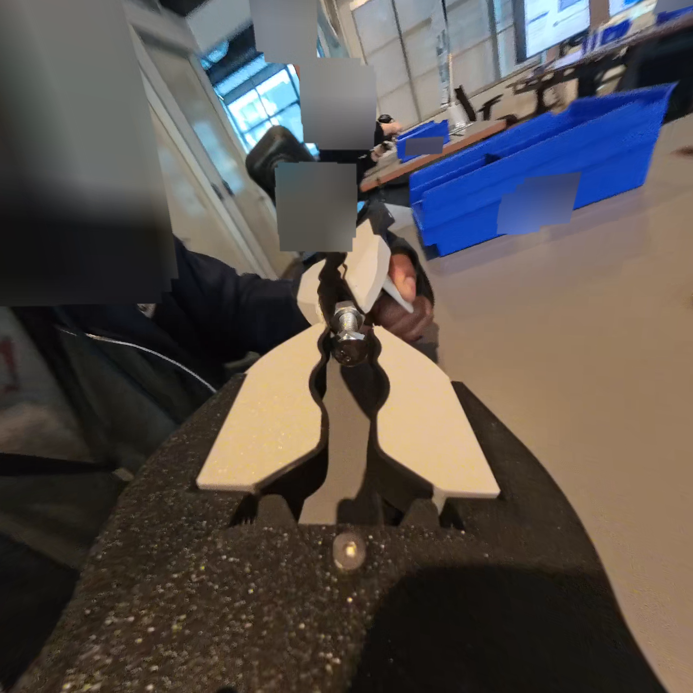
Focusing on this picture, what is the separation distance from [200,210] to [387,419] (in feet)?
10.809

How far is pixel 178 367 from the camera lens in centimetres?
31.0

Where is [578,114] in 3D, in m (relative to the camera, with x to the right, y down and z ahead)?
(0.376, -0.375, 0.471)

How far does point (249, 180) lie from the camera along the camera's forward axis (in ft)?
12.344

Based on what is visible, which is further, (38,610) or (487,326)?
(487,326)

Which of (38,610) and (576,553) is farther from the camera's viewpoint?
(38,610)

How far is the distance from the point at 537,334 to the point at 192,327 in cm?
38.1

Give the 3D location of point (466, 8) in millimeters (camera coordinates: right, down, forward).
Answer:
(1865, -5238, 4506)

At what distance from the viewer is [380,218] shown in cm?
18.8

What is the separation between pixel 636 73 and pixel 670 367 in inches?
143.36

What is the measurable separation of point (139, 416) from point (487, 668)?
1.004 feet

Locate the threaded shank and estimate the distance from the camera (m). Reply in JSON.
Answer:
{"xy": [347, 325], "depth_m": 0.140}

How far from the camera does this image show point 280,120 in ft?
14.560

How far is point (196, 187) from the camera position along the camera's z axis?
2.795m

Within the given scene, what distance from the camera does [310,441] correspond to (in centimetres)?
7.3

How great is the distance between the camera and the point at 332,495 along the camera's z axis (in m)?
0.213

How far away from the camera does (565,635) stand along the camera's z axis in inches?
1.64

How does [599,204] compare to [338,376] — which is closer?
[338,376]
